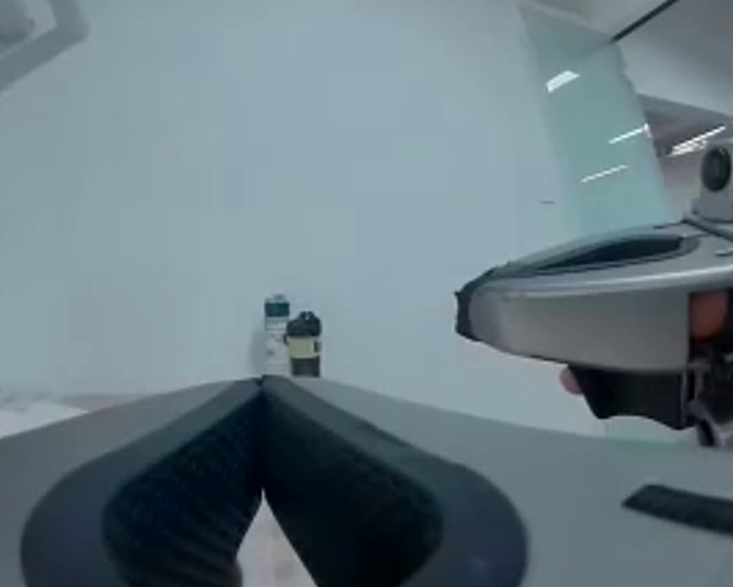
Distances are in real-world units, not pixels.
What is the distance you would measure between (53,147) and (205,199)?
0.50 m

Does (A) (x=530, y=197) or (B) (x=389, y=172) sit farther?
(A) (x=530, y=197)

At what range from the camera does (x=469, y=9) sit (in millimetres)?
1668

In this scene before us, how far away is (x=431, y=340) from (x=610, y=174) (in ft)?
4.36

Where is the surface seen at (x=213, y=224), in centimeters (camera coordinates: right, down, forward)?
(-44.8, -19.0, 116.2)

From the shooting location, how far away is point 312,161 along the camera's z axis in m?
1.30

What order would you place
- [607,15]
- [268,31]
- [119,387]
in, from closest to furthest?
[119,387] → [268,31] → [607,15]

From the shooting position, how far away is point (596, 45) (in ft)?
6.83

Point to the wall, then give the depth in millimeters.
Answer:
(287, 205), 1263 millimeters

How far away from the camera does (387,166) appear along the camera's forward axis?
1.42 metres

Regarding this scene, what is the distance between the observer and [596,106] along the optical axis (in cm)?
199.1

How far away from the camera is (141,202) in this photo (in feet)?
3.50

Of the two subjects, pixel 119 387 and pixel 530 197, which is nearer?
pixel 119 387

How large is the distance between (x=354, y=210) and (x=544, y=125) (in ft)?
3.54

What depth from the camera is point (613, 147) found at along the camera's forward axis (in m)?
2.01

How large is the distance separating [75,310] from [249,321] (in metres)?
0.50

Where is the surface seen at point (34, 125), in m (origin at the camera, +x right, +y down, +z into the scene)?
(-0.986, -0.451, 0.912)

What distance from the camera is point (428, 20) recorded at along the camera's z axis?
1.55 meters
